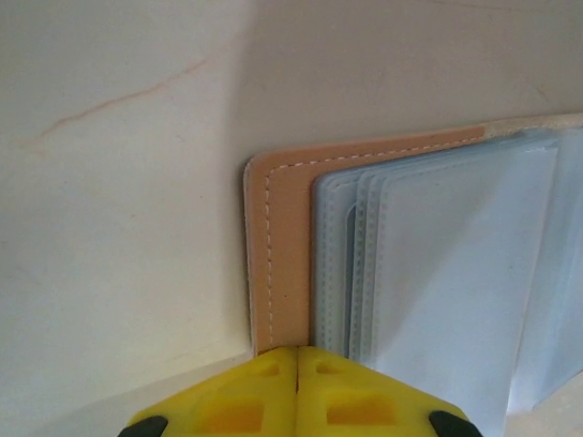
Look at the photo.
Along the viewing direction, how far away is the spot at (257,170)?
7.4 cm
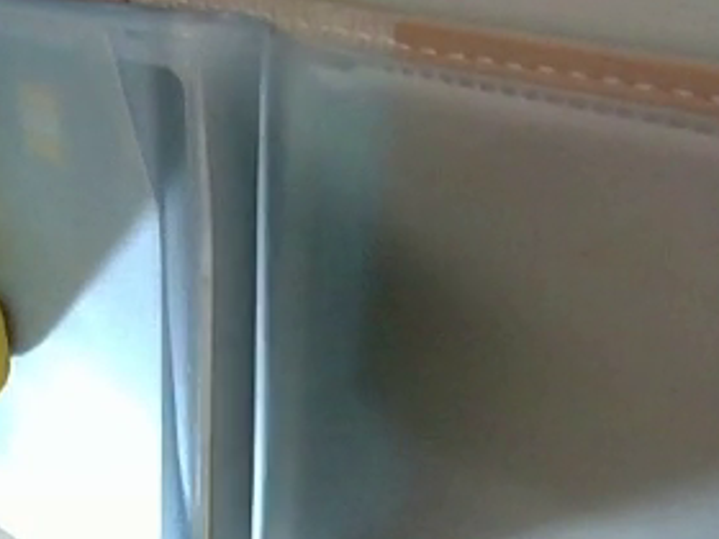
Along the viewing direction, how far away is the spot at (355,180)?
11.1 cm
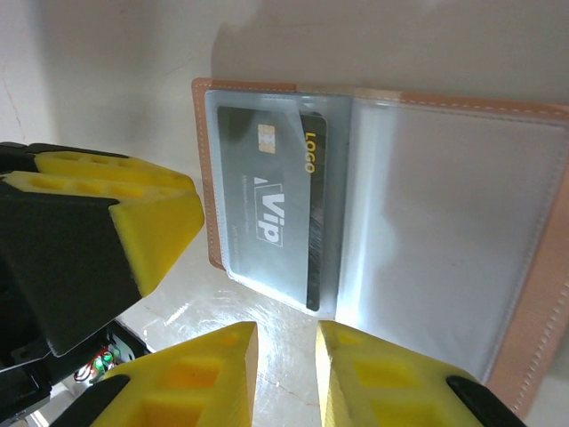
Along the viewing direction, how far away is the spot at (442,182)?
10.8 cm
